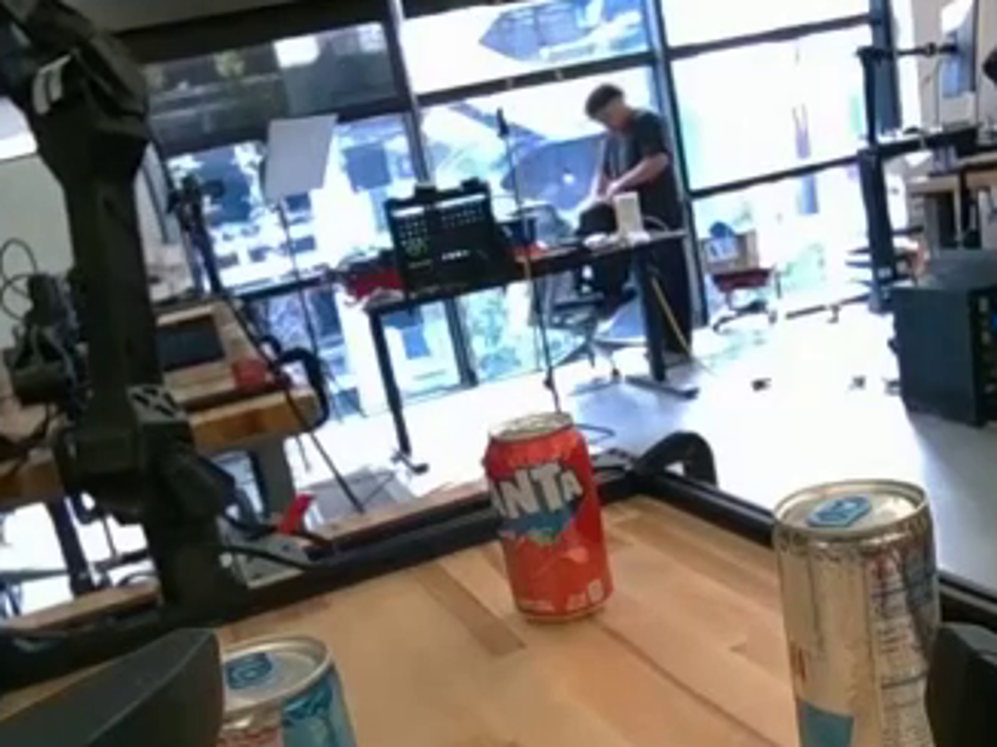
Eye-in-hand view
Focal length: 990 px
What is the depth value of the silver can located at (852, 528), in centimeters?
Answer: about 32.5 cm
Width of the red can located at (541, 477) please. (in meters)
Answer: about 0.062 m
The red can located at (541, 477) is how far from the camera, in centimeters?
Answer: about 59.8 cm
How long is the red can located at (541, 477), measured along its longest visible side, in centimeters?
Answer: about 12.6 cm
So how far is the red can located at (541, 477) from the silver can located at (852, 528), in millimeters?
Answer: about 289 mm
